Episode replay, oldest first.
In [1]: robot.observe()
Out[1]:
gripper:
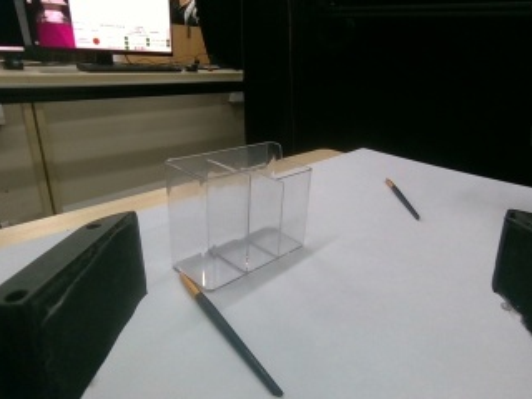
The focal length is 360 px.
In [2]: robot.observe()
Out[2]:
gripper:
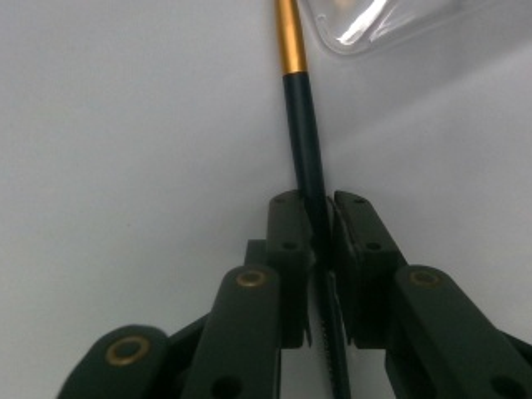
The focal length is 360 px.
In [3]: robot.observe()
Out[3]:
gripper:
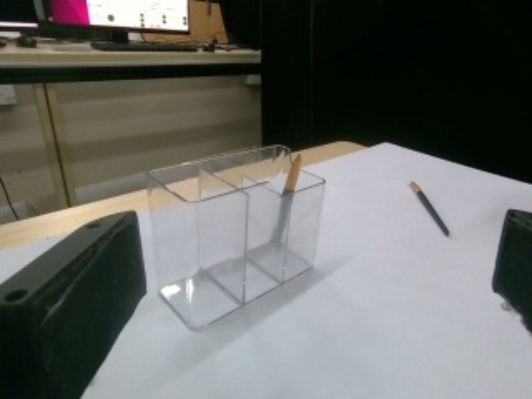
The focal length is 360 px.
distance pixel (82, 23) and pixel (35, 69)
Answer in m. 0.78 metres
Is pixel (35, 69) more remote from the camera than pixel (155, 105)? no
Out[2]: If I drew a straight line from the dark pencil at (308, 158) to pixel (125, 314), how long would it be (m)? 0.07 metres
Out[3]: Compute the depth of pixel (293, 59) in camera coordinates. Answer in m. 1.48 metres
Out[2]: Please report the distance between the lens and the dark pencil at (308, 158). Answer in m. 0.10 metres
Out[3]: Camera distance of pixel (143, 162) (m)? 1.64 metres
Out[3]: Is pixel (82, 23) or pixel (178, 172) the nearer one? pixel (178, 172)
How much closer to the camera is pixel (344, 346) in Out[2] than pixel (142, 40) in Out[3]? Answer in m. 1.73 metres
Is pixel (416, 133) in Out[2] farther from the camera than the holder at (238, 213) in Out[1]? no
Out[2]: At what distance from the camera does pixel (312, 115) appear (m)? 0.11 metres
